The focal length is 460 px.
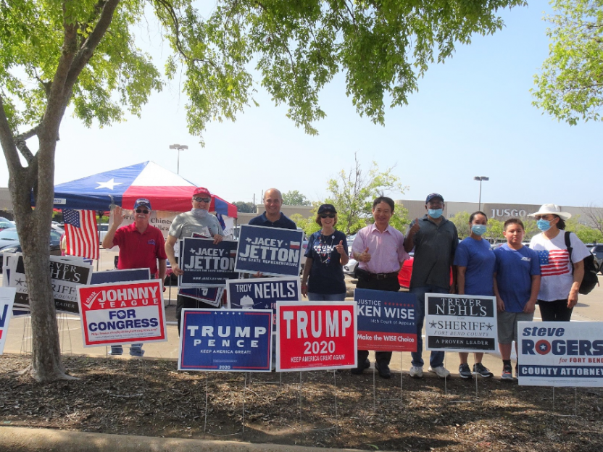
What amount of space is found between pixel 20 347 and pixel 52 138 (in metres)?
3.19

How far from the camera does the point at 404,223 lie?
17.9 meters

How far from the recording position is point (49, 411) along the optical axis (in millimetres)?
3932

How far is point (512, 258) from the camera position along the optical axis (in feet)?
16.8

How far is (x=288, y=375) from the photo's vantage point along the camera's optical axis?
521 cm

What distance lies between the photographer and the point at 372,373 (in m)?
5.36

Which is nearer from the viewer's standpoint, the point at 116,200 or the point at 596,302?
the point at 116,200

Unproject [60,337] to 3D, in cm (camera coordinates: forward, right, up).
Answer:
(692, -367, -169)

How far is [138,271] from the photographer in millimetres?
5285

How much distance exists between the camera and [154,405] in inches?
164

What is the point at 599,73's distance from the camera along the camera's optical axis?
10016 millimetres

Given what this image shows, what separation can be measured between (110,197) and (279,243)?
223 inches

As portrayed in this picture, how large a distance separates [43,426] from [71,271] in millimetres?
1805

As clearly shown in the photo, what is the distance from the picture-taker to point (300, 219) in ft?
68.6

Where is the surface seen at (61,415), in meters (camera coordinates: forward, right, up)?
(3.87, -2.05, -1.61)

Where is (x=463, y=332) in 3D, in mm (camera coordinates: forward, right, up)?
(4735, 1642, -1078)

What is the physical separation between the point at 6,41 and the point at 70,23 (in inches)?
52.6

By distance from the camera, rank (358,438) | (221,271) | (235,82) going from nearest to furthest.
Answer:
1. (358,438)
2. (221,271)
3. (235,82)

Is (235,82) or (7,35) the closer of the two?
(7,35)

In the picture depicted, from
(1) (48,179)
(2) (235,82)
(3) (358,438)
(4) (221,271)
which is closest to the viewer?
(3) (358,438)

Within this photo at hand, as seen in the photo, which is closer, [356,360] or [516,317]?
[356,360]

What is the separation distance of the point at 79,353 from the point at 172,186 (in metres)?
5.57

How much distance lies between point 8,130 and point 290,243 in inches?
125
